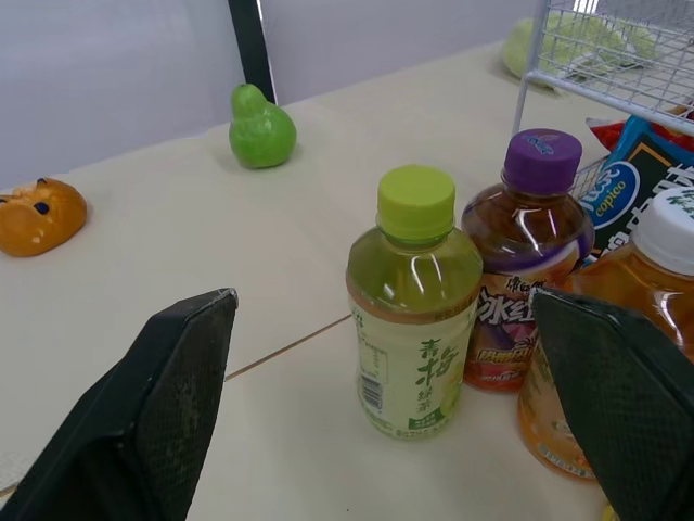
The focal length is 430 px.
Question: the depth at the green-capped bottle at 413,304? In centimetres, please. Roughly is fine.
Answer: 17 centimetres.

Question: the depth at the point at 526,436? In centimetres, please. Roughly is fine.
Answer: 23 centimetres.

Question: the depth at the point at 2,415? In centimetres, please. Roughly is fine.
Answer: 27 centimetres.

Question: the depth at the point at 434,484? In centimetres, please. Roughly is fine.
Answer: 23 centimetres.

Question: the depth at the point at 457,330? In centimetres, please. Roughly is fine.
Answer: 19 centimetres.

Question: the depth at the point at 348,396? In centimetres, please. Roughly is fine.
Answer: 27 centimetres.

